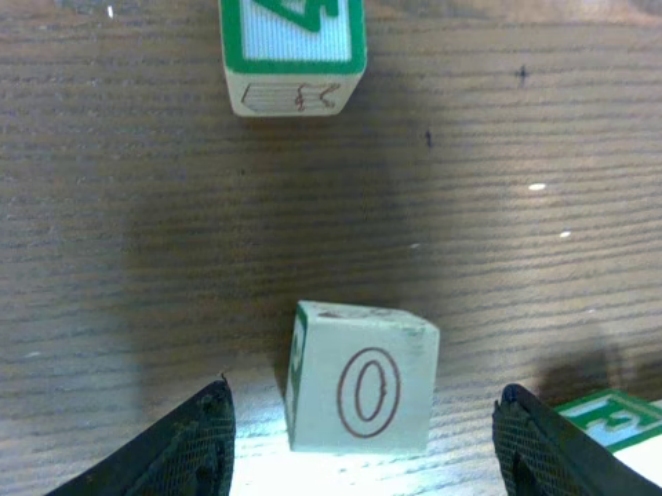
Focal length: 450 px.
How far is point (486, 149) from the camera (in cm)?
13.7
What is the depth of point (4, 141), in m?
0.107
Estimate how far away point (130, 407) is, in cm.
11.3
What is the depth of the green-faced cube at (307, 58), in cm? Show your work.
Real size ≈ 3.0 cm
Edge pixels: (224, 58), (366, 58)
Apparent size = 366 − 224 = 142 px
Depth = focal length × real size ÷ apparent size = 450 × 3.0 ÷ 142 = 9.5 cm
